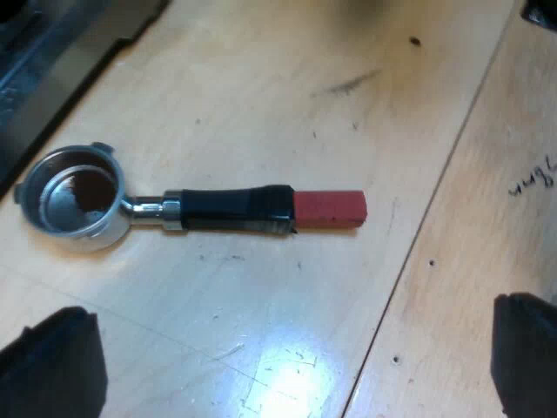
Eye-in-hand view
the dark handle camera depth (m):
0.33
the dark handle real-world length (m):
0.07
